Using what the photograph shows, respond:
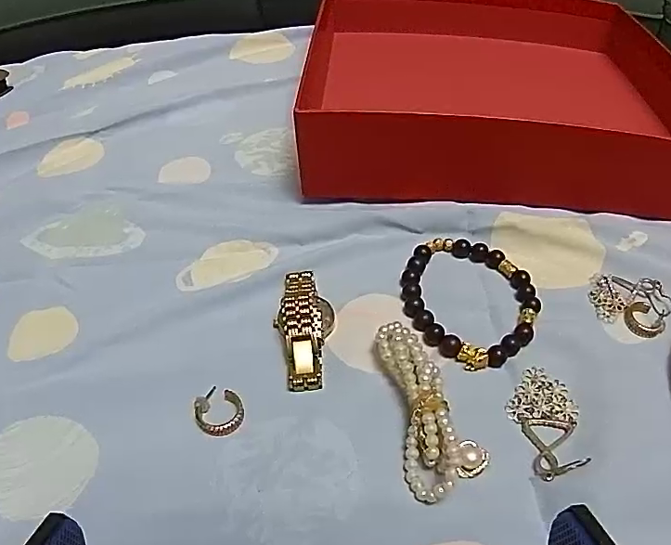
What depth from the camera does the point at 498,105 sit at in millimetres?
353

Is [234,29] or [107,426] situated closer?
[107,426]

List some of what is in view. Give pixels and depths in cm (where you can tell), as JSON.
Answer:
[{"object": "crystal brooch", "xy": [546, 413], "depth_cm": 19.1}, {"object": "gold watch", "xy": [302, 330], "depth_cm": 21.1}, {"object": "empty red box", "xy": [513, 172], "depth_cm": 25.8}, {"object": "pearl bracelet", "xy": [430, 427]}, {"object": "hoop earring", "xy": [218, 410]}, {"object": "dark bead bracelet", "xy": [469, 316]}]

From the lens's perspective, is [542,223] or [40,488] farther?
[542,223]

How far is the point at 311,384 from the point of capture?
0.204 metres

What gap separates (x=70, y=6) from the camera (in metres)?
0.898

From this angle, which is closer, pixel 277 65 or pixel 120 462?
pixel 120 462

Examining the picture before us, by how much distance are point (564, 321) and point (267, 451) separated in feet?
0.423

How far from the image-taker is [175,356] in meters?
0.215

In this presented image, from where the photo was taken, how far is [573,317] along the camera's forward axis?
223 millimetres

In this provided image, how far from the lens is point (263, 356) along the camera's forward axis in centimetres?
21.4

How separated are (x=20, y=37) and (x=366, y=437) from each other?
109.9 centimetres

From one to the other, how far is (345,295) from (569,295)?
9.6cm

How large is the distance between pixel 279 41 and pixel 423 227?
25.7cm

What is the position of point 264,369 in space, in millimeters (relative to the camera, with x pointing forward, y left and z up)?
(210, 26, -35)

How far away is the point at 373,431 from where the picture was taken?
7.46 inches

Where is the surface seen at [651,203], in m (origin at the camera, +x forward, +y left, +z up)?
(0.262, -0.160, 0.040)

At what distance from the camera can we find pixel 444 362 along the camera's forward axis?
0.691ft
